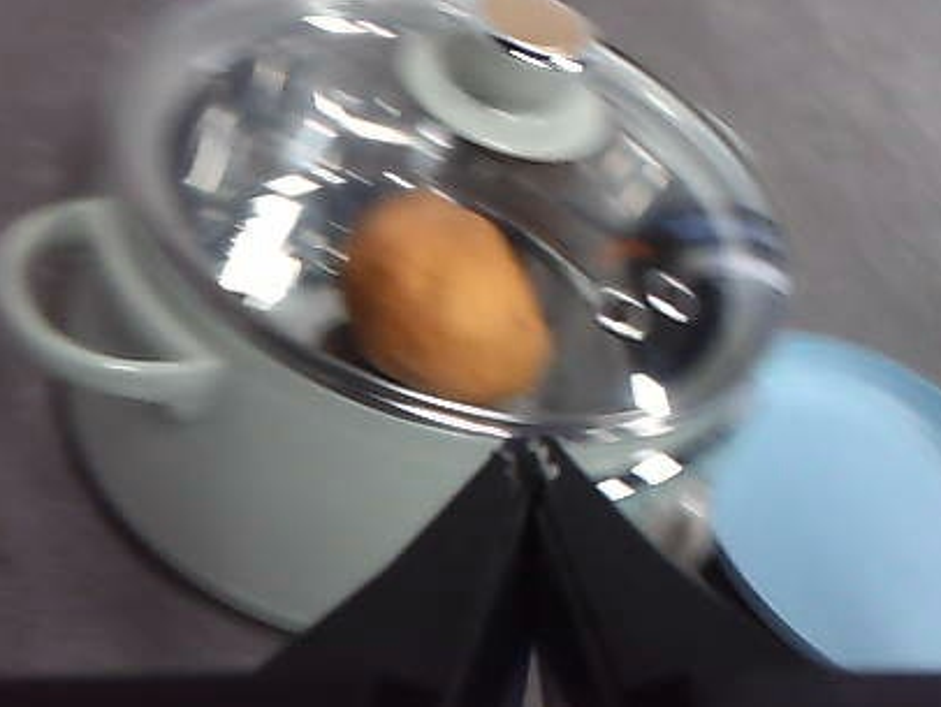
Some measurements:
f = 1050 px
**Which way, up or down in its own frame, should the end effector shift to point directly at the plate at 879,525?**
down

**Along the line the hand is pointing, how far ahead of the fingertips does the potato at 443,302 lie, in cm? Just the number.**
22.7

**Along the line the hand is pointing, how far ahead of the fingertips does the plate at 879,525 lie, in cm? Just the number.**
30.1

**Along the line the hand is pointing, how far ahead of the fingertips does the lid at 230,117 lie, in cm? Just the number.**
24.8

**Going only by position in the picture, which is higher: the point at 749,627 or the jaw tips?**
the jaw tips

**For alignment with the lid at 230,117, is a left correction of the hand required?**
yep

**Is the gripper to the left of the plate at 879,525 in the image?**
yep

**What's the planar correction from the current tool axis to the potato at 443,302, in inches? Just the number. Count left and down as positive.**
[1.2, 2.9]

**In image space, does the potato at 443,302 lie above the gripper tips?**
yep

